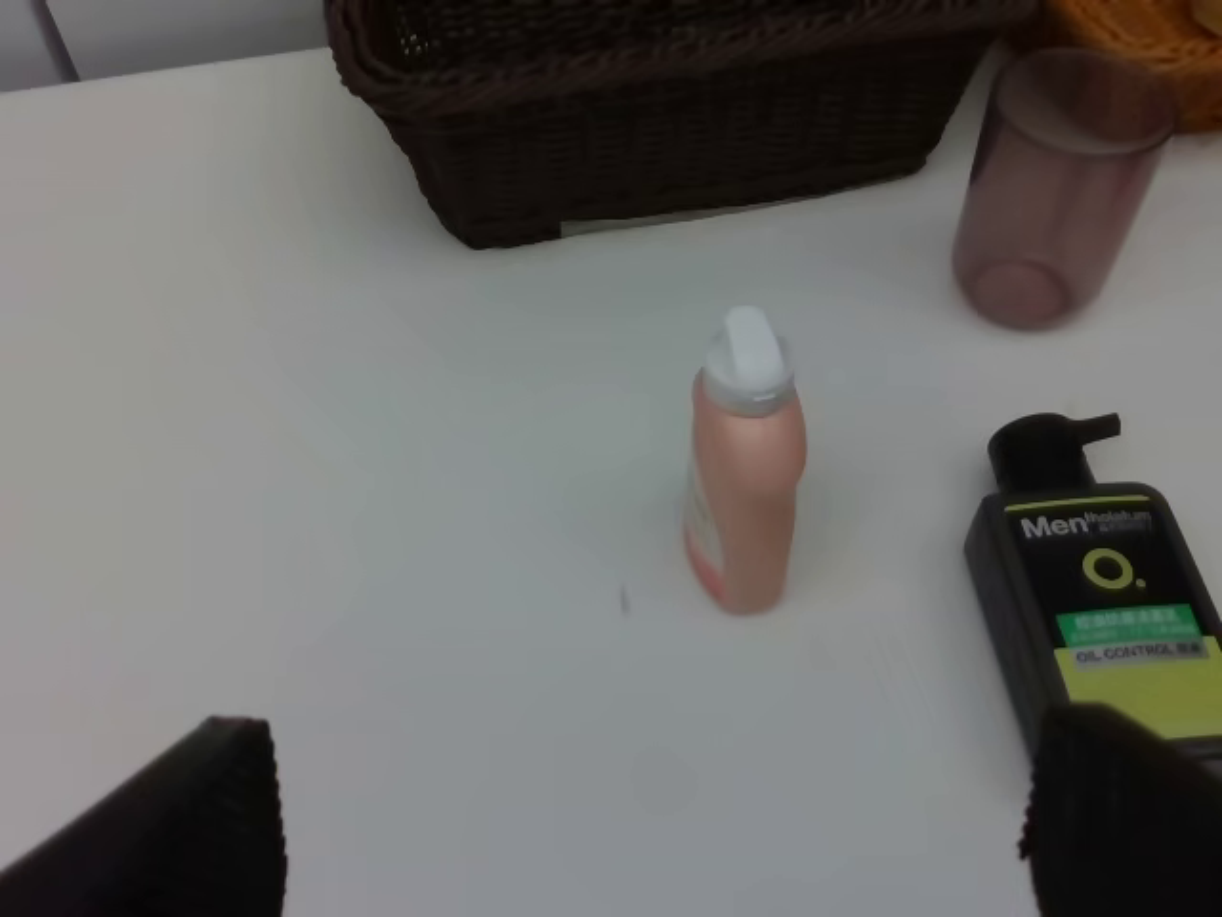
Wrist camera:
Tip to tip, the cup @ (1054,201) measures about 11.2 centimetres.
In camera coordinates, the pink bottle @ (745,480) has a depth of 35.6 centimetres.
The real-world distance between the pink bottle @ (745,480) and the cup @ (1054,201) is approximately 18.0 centimetres.
